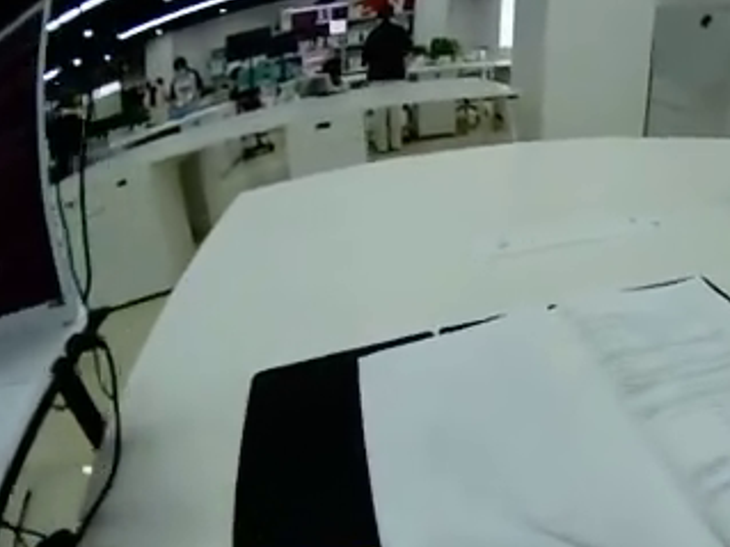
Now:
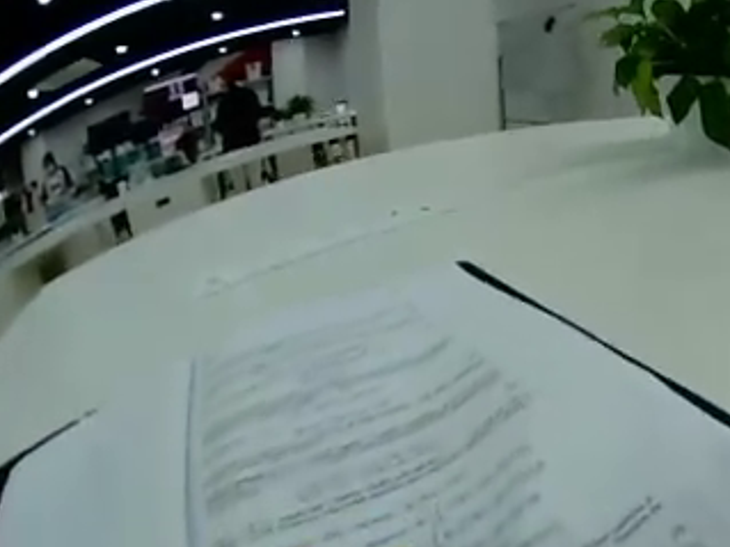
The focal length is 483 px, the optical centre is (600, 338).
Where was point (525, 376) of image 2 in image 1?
out of view
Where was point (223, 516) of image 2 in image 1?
[636, 397]
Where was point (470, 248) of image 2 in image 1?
[700, 265]
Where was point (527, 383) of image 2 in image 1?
out of view
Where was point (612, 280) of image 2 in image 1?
out of view
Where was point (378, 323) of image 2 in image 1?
[677, 312]
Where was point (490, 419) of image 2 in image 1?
out of view
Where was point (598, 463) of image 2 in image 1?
out of view
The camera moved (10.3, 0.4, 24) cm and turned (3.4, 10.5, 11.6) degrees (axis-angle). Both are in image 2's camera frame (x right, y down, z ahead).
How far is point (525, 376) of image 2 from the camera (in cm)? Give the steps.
Match in image 1: out of view, so can't triangulate
Estimated depth ≈ 19.4 cm
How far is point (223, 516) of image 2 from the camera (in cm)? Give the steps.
Match in image 1: (636, 397)
Lens distortion: too large to triangulate
Estimated depth ≈ 12.1 cm
